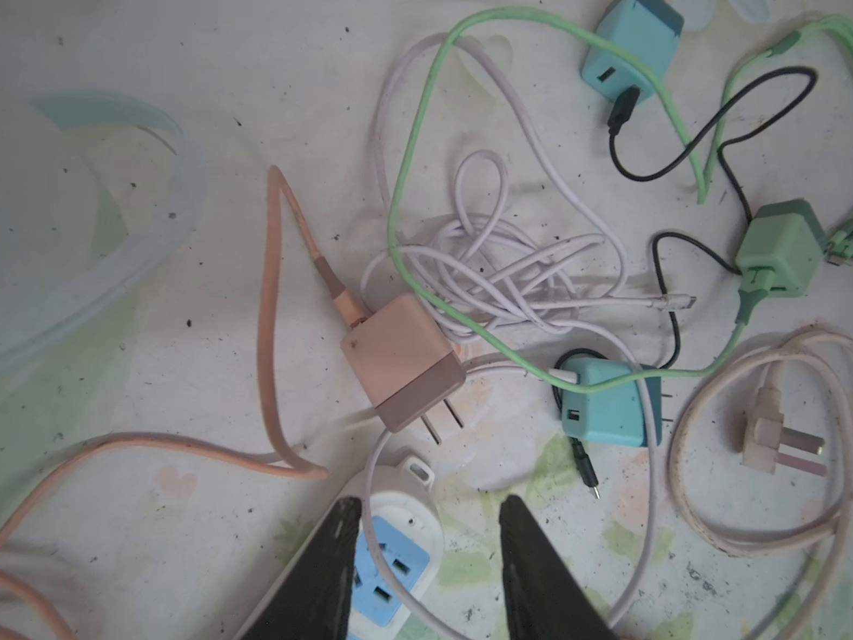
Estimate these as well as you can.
**Question:** Would a 18 centimeters forward shift leave the gripper's fingertips beyond the plug near column 765, row 438? (yes/no)
**Answer:** yes

**Question:** Can you tell me whether moving the gripper 3 centimeters forward would bring its fingertips beyond the white power strip near column 401, row 503? (yes/no)
**Answer:** no

**Question:** If the robot picked up the white power strip near column 401, row 503, which horizontal direction would it need to carry it to reach the plug near column 765, row 438?
**Answer:** right

